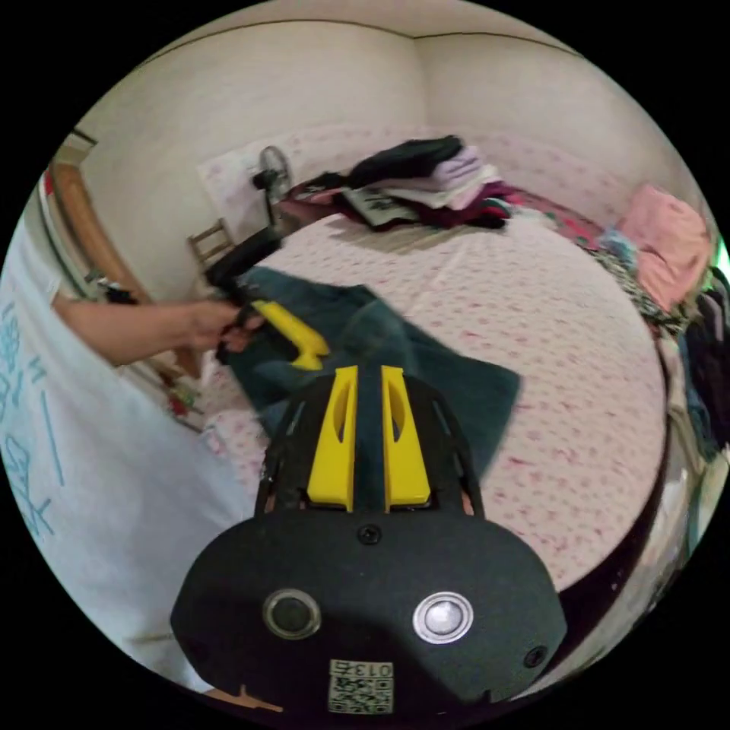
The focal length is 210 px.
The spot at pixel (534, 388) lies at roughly 27.5 cm from the camera.
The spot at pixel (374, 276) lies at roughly 46.5 cm from the camera.
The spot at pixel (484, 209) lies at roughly 50.7 cm from the camera.
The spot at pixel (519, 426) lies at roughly 25.0 cm from the camera.
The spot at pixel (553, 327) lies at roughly 33.1 cm from the camera.
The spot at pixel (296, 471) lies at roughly 6.6 cm from the camera.
